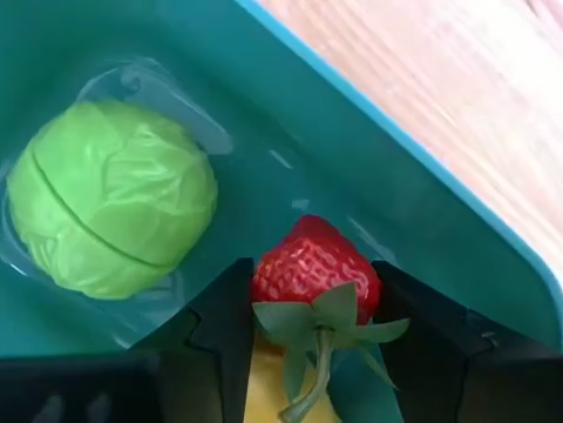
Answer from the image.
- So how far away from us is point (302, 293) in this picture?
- about 8.1 cm
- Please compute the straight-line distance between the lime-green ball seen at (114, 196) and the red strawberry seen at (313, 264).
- about 4.7 cm
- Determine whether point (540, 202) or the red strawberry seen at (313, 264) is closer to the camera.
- the red strawberry seen at (313, 264)
